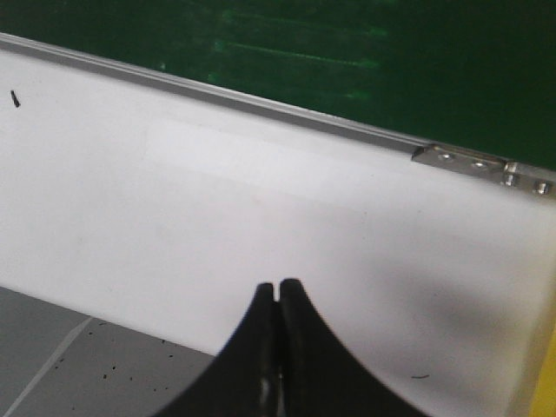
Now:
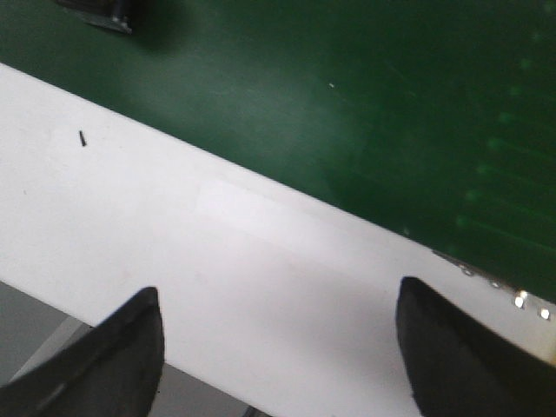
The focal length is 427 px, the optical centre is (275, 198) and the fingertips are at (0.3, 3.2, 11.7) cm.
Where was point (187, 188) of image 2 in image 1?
[132, 135]
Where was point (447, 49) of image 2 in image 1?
out of view
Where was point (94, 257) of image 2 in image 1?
[43, 227]
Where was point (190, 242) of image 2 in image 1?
[145, 193]
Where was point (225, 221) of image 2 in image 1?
[179, 165]
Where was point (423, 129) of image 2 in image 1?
out of view
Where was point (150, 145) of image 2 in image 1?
[87, 93]
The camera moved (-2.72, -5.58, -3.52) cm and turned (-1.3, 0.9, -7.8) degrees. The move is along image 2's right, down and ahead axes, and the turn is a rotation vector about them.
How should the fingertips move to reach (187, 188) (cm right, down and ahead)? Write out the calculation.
In image 1: (132, 135)
Lens distortion: small
With the camera's turn undone = (132, 135) rotated by (1.3, -0.9, 7.8) degrees = (135, 105)
Disparity in y = 105 − 188 = -83 px
Pixels from centre = 105 − 198 = -93 px
Depth = (focal length × move down − pixels from centre × move ahead) / disparity = (427 × (-5.58) − (-93) × (-3.52)) / (-83) = (-2382.66 − 327.36) / (-83) = -2710.02 / (-83) = 32.7 cm
Right of the camera = (x − centre x) × depth / focal length = (187 − 275) × 32.7 / 427 = -6.7 cm
Down from the camera = (y − centre y) × depth / focal length = (188 − 198) × 32.7 / 427 = -0.8 cm
From the fingertips = (right, down, depth) − fingertips = (-6.7, -0.8, 32.7) − (0.3, 3.2, 11.7) = (-7.0, -4.0, 21.0) cm
Between the fingers? no
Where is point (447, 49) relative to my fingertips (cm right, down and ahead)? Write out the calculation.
In image 1: out of view, so can't triangulate
Depth by eye ≈ 23.3 cm
Right of the camera = (x − centre x) × depth / focal length = (447 − 275) × 23.3 / 427 = 9.4 cm
Down from the camera = (y − centre y) × depth / focal length = (49 − 198) × 23.3 / 427 = -8.1 cm
From the fingertips = (right, down, depth) − fingertips = (9.4, -8.1, 23.3) − (0.3, 3.2, 11.7) = (9.1, -11.3, 11.6) cm
Between the fingers? no
